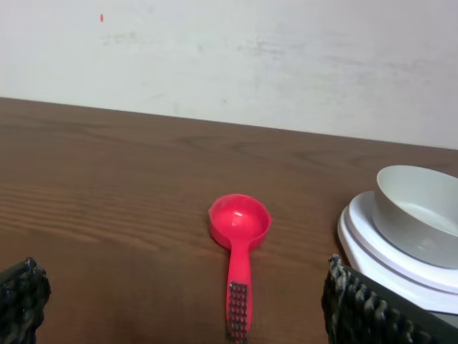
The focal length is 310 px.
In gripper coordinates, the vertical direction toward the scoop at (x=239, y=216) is down.
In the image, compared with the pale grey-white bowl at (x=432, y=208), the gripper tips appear lower.
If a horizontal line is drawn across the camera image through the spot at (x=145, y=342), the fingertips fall above it.
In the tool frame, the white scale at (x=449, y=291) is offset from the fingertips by 23 cm right, 14 cm down and 13 cm forward.
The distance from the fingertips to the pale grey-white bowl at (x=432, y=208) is 37 cm.
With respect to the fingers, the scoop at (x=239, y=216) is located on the right.
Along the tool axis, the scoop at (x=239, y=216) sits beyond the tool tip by 22 cm.
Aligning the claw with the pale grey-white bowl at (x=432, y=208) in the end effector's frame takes 27 cm right and 11 cm down.
